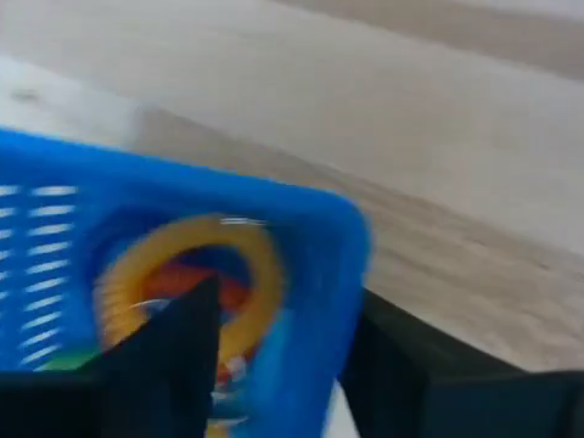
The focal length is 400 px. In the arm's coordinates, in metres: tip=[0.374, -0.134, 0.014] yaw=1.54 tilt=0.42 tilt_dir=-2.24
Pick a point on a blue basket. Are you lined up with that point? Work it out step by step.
Blue basket: pixel (22, 196)
Spot straight below the gripper: (278, 289)
Error right in the picture ~ -0.078 m
Error up in the picture ~ 0.026 m
Picture right, in the arm's axes = (cos(yaw), sin(yaw)) = (cos(1.54), sin(1.54)) = (0.031, 1.000)
Picture up, in the arm's axes = (-sin(yaw), cos(yaw)) = (-1.000, 0.031)
Move = error right * picture right + error up * picture up = -0.078 * (0.031, 1.000) + 0.026 * (-1.000, 0.031) = (-0.028, -0.077) m
Goal = tip + move = (0.374, -0.134) + (-0.028, -0.077) = (0.346, -0.211) m
Distance to move = sqrt((-0.028)**2 + (-0.077)**2) = 0.082 m
Lined up (within 0.02 m)? 0.082 >= 0.02, so no
